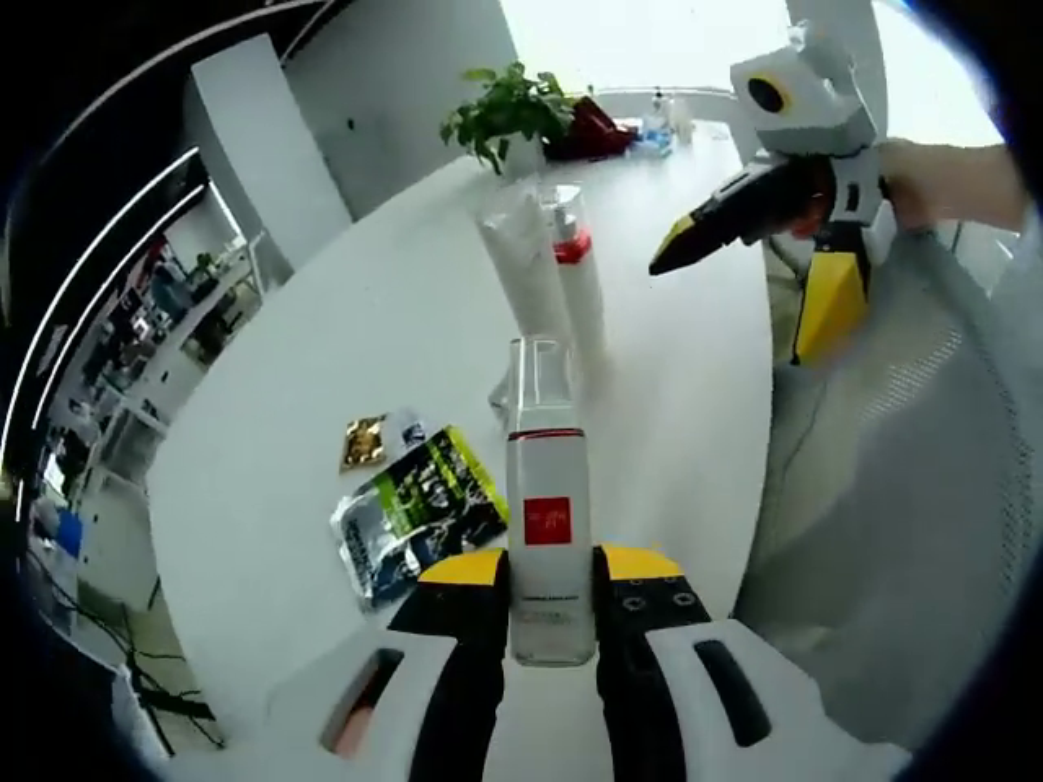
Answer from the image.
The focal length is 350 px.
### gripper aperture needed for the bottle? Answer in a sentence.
The bottle is approximately 25 millimeters in width.

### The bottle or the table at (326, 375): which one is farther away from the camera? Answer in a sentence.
Of the bottle and the table, the more distant from the viewpoint is the table.

